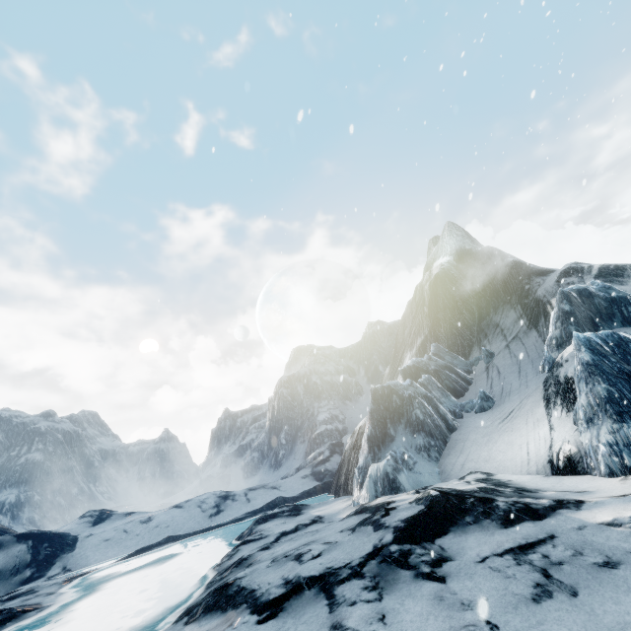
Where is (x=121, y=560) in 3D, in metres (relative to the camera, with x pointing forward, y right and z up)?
(25.16, -15.45, -19.54)

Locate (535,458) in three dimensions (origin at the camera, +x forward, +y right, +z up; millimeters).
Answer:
(15289, 10678, -6952)

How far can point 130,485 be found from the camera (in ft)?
256

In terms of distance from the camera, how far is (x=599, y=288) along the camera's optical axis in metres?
23.5

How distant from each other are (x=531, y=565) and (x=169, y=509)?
38967 millimetres

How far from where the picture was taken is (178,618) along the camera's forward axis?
1004 centimetres

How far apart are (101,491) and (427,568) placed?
87.8 meters

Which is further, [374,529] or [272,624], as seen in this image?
[374,529]

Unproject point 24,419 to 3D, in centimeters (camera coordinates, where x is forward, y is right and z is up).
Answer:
(7700, -7110, -2539)

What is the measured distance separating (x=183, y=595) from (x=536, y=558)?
45.5 feet

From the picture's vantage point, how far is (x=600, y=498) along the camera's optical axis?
9.13 metres

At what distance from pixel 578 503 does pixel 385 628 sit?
6902 mm

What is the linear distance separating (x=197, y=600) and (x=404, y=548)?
314 inches

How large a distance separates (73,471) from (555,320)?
89863 millimetres

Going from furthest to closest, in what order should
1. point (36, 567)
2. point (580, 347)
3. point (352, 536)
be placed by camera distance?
point (36, 567) → point (580, 347) → point (352, 536)

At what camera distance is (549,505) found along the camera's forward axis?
9.30 m

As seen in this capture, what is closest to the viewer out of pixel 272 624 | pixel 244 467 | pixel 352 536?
pixel 272 624

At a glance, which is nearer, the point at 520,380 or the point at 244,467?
the point at 520,380

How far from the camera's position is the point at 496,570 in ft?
22.5

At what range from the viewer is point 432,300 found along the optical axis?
43.4m

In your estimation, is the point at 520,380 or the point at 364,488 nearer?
the point at 364,488

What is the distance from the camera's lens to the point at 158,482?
79.2m

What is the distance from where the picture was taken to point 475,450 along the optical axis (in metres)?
19.0
